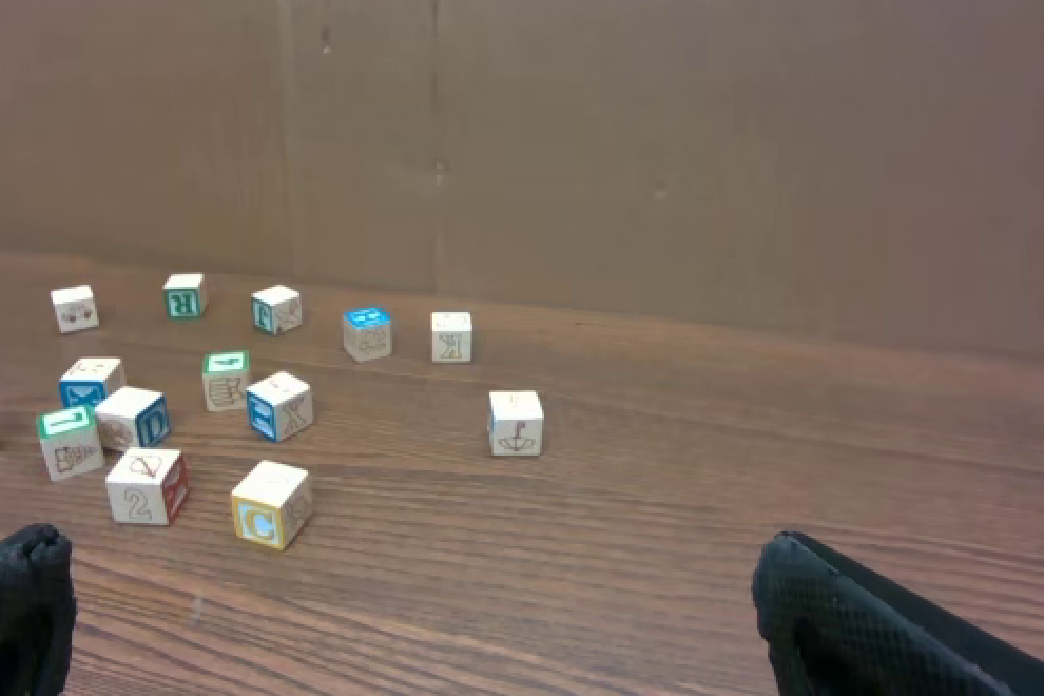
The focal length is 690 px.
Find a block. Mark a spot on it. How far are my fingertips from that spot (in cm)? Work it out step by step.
Where the fingertips would meet: pixel (429, 564), depth: about 9.5 cm
Block: pixel (271, 496), depth: about 34.1 cm
Forward = object depth - fingertip depth = 34.1 - 9.5 = 24.6 cm
Right of the fingertips: about -7.9 cm
Down from the fingertips: about 5.7 cm
Total distance = sqrt(forward^2 + right^2 + down^2) = sqrt(24.6^2 + (-7.9)^2 + 5.7^2) = 26.5 cm
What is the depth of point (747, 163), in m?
0.531
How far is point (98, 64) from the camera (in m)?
0.666
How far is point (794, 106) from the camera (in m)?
0.506
